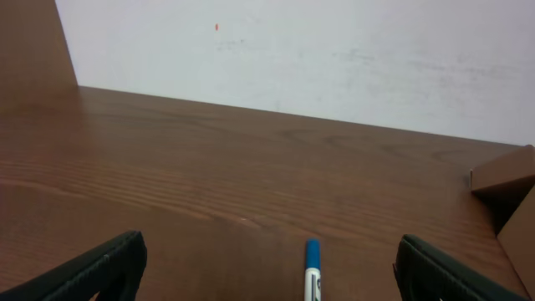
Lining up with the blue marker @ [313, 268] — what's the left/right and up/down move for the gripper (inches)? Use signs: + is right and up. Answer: (1.7, -5.8)
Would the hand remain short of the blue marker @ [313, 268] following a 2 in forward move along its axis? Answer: Yep.
